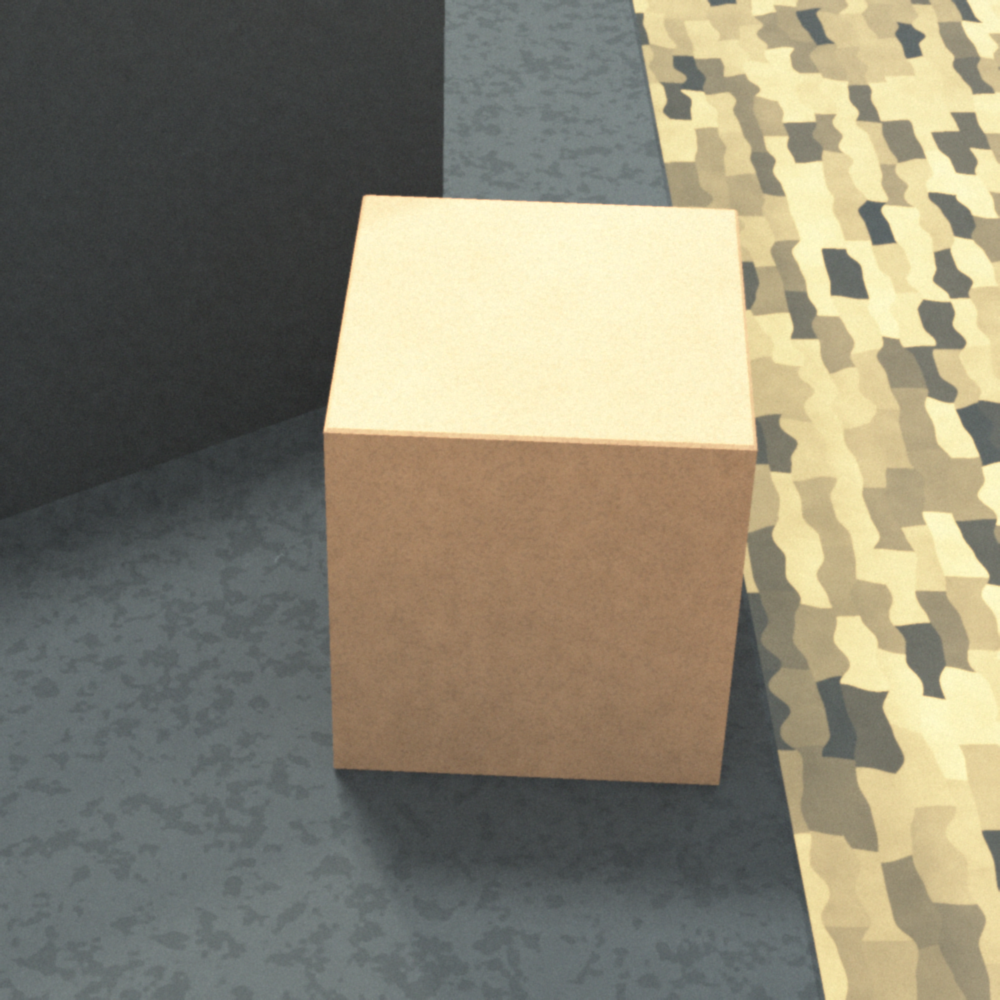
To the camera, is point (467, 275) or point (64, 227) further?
point (64, 227)

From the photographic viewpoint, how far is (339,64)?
0.593m

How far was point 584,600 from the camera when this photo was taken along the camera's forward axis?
504 mm

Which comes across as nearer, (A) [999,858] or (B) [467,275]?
(B) [467,275]

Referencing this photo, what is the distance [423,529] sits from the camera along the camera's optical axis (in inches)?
19.43

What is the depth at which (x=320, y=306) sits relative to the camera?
24.94 inches

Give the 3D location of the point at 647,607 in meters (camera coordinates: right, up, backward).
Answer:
(0.032, -0.024, -0.505)

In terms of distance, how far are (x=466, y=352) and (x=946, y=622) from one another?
157.0 cm

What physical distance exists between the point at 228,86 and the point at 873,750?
139.5cm

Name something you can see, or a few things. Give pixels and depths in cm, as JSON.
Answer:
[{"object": "box", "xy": [538, 489], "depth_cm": 48.6}]

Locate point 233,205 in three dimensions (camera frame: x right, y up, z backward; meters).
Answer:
(-0.070, 0.077, -0.598)

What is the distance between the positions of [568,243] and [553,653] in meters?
0.098

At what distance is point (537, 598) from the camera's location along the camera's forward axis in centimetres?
50.4

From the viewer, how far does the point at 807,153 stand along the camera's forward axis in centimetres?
266.9

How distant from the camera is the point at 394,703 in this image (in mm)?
525

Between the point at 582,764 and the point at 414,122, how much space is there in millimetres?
188

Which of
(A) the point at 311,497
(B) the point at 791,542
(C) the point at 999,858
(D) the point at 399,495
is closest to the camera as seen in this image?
(D) the point at 399,495

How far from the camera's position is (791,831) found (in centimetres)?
52.9
